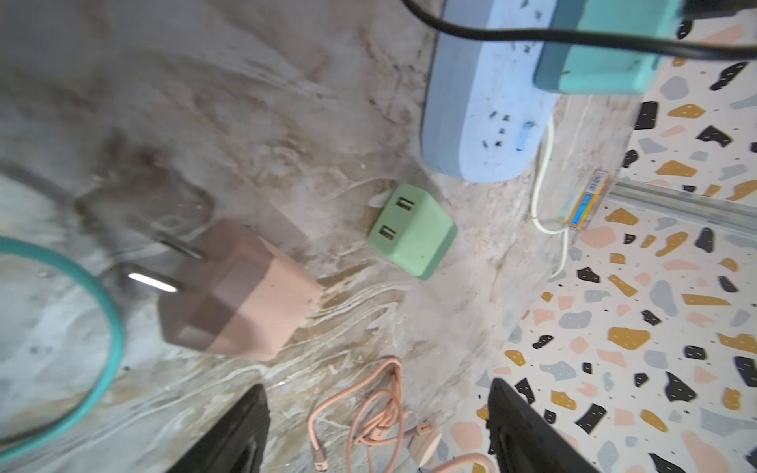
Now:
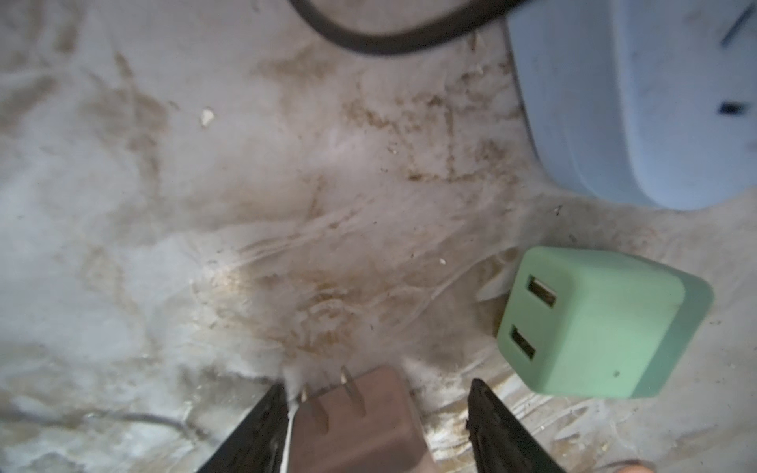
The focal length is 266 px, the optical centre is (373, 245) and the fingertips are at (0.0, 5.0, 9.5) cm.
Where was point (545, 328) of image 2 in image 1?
[404, 221]
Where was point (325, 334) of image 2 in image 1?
[274, 176]
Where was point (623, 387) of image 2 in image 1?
[421, 267]
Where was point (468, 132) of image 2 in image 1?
[402, 97]
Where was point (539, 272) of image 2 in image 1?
[406, 194]
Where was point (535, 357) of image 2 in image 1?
[394, 238]
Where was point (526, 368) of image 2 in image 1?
[387, 244]
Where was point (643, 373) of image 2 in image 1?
[429, 261]
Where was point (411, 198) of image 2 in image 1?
[365, 113]
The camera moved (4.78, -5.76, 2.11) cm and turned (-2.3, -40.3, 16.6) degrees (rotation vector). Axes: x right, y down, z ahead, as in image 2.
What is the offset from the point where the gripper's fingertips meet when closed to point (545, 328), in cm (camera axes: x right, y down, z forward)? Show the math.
Match in image 1: (404, 221)
Lens distortion: small
Corrected for the turn = (404, 221) rotated by (2.3, 40.3, -16.6) degrees = (638, 150)
Disparity in y = 150 - 328 = -178 px
Pixels from centre = 150 - 245 = -95 px
Depth = (focal length * move down - pixels from centre * move ahead) / disparity = (266 * (-5.76) - (-95) * 2.11) / (-178) = (-1532.16 - (-200.45)) / (-178) = -1331.71 / (-178) = 7.5 cm
Right of the camera = (x - centre x) * depth / focal length = (545 - 373) * 7.5 / 266 = 4.8 cm
Down from the camera = (y - centre y) * depth / focal length = (328 - 245) * 7.5 / 266 = 2.3 cm
From the fingertips = (right, down, depth) - fingertips = (4.8, 2.3, 7.5) - (0.0, 5.0, 9.5) = (4.8, -2.7, -2.0) cm
Between the fingers? no
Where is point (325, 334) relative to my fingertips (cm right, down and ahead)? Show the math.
Match in image 1: (274, 176)
Lens distortion: small
Corrected for the turn = (274, 176) rotated by (2.3, 40.3, -16.6) degrees = (449, 169)
Disparity in y = 169 - 334 = -165 px
Pixels from centre = 169 - 245 = -76 px
Depth = (focal length * move down - pixels from centre * move ahead) / disparity = (266 * (-5.76) - (-76) * 2.11) / (-165) = (-1532.16 - (-160.36)) / (-165) = -1371.8 / (-165) = 8.3 cm
Right of the camera: about -1.5 cm
Down from the camera: about 2.6 cm
From the fingertips = (right, down, depth) - fingertips = (-1.5, 2.6, 8.3) - (0.0, 5.0, 9.5) = (-1.5, -2.4, -1.2) cm
Between the fingers? no
